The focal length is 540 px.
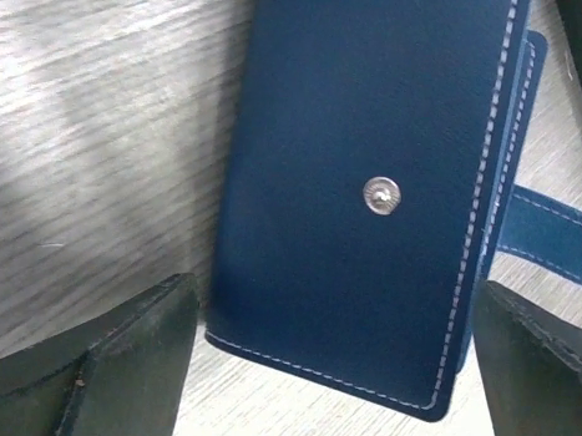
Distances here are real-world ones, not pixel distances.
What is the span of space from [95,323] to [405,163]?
0.245 ft

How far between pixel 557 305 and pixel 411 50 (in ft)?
0.963

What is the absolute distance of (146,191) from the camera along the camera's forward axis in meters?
0.144

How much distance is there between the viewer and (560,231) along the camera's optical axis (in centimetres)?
14.0

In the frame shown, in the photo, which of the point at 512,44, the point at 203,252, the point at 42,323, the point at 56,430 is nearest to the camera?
the point at 56,430

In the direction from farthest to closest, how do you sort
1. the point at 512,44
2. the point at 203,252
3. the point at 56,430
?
the point at 203,252, the point at 512,44, the point at 56,430

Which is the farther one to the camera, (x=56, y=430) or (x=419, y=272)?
(x=419, y=272)

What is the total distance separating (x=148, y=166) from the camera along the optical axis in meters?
0.143

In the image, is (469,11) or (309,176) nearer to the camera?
(469,11)

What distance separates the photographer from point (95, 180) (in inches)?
5.33

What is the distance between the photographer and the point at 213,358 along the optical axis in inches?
6.79

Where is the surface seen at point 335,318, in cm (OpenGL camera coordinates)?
(1.2, -2.6, -13.7)

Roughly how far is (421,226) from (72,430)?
0.267 feet

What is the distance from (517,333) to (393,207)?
4.1 cm

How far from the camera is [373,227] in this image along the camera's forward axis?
0.428ft

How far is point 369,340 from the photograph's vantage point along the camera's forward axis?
134 mm

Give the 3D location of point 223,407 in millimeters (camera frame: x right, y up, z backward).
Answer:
(-22, -63, -181)

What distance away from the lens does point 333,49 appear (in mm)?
131

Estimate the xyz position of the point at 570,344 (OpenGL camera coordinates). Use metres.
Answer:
(0.048, -0.022, -0.088)

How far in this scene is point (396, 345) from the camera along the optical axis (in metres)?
0.130

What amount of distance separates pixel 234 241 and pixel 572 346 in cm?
9.0

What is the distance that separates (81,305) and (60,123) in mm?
46

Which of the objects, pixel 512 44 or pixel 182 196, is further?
pixel 182 196
